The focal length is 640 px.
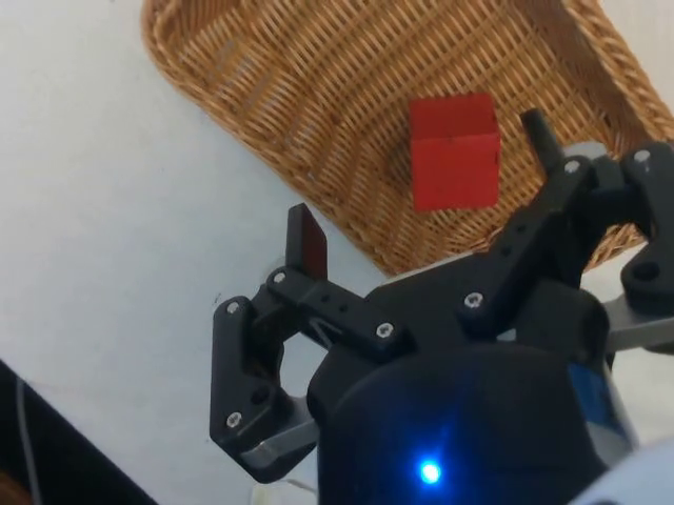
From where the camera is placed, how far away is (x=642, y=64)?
392 mm

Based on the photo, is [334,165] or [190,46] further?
[334,165]

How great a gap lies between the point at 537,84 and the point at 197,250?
0.28 metres

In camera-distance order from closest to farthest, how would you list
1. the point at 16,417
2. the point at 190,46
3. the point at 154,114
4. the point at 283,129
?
the point at 190,46
the point at 283,129
the point at 154,114
the point at 16,417

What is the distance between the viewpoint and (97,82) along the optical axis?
0.42m

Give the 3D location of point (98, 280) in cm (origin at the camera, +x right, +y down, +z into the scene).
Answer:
(-20.0, 1.4, 53.4)

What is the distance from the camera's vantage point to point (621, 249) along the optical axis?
412 mm

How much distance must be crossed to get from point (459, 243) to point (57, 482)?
1325 mm

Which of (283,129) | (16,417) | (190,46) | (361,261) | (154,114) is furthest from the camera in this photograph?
(16,417)

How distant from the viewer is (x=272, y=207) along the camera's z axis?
477 millimetres

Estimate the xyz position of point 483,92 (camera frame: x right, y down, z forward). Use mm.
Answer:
(89, -106, 395)

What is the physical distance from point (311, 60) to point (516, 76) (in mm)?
125

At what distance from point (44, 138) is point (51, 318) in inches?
7.38

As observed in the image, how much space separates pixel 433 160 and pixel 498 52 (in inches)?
3.05

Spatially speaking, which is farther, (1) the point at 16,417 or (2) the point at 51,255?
(1) the point at 16,417

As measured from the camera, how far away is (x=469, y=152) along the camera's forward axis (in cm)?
36.5

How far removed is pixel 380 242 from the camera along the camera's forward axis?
1.397ft

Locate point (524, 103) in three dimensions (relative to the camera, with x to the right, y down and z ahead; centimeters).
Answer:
(11.6, -10.0, 40.2)

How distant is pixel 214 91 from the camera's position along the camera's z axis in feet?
1.19

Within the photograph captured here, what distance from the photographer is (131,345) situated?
0.59m

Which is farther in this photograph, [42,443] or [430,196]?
[42,443]

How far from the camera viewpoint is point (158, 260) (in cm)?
51.7

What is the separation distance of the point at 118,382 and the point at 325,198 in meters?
0.34
